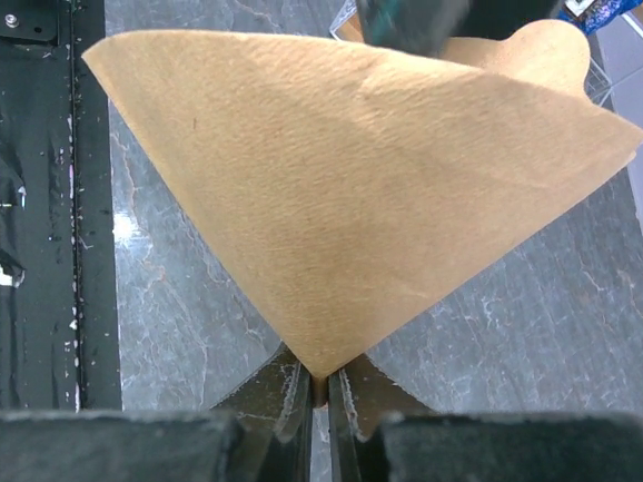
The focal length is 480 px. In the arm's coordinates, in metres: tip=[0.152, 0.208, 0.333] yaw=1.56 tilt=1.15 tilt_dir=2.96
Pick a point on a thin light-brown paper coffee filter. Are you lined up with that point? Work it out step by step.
Thin light-brown paper coffee filter: pixel (365, 166)
Going straight down, the gripper lands at: (319, 324)
Offset right in the image ≈ -0.021 m (measured parallel to the ground, though from here the point appears right of the landing spot)
Offset up in the image ≈ 0.016 m
Image right, in the arm's axes = (cos(yaw), sin(yaw)) = (cos(1.56), sin(1.56)) = (0.011, 1.000)
Image up, in the arm's axes = (-sin(yaw), cos(yaw)) = (-1.000, 0.011)
Move = offset right × image right + offset up × image up = -0.021 × (0.011, 1.000) + 0.016 × (-1.000, 0.011) = (-0.016, -0.021) m
Goal = tip + move = (0.152, 0.208) + (-0.016, -0.021) = (0.136, 0.187) m
Length of the move = √((-0.016)² + (-0.021)²) = 0.026 m
Lined up (within 0.02 m)? 0.026 ≥ 0.02, so no
